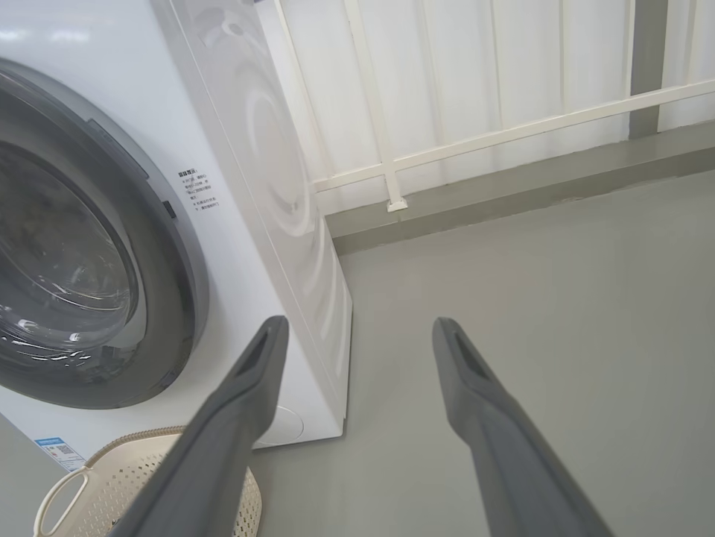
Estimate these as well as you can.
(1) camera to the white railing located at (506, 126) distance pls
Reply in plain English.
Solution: The white railing located at (506, 126) is at a depth of 129.9 centimetres.
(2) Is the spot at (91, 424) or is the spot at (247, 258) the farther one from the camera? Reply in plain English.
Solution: From the camera's viewpoint, the farther of the spot at (91, 424) and the spot at (247, 258) is the spot at (91, 424).
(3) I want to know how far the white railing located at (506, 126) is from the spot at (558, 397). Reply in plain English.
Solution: The 3D distance between the white railing located at (506, 126) and the spot at (558, 397) comes to 100.1 centimetres.
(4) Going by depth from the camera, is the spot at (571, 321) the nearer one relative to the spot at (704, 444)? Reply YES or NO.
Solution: NO
